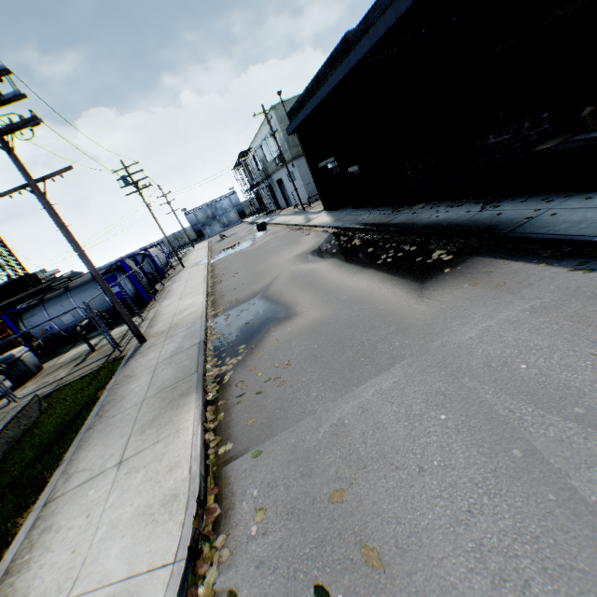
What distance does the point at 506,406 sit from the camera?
3.43 m

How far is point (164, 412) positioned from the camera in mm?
5996

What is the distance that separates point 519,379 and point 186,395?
5804 mm

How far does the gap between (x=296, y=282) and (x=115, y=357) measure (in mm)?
7139

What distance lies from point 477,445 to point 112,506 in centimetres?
491

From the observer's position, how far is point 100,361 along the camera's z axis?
1123 cm

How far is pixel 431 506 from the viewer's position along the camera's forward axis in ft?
9.36

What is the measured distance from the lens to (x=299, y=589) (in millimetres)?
2693

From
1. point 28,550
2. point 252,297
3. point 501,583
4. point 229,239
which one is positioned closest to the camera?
point 501,583

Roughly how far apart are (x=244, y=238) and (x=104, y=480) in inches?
1111

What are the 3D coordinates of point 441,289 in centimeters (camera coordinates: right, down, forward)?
(301, -19, 628)

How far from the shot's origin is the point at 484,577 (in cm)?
229

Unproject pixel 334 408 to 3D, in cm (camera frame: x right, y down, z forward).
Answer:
(54, 165, 450)

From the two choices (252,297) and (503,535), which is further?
(252,297)

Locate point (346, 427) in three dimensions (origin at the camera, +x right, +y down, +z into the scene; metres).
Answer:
(0.66, 1.77, 4.09)

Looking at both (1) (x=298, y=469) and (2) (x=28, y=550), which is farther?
(2) (x=28, y=550)

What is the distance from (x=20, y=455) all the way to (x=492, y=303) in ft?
34.9

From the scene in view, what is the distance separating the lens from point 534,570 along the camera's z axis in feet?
7.28

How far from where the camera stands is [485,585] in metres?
2.25

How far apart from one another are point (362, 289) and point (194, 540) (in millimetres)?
6124

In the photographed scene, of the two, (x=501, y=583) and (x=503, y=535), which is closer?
(x=501, y=583)

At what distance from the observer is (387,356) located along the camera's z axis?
16.6ft

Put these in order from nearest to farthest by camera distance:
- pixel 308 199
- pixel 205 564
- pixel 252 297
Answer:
pixel 205 564, pixel 252 297, pixel 308 199
